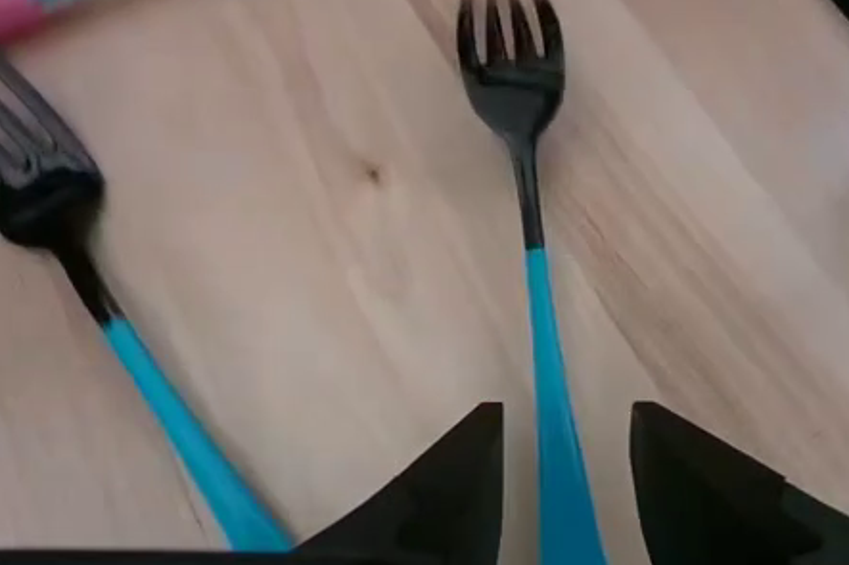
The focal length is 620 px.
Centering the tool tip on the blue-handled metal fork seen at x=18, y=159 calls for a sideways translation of 0.123 m to the left.
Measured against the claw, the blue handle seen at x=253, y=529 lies left.
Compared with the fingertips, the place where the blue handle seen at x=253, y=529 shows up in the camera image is lower.
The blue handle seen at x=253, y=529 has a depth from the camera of 0.119 m.
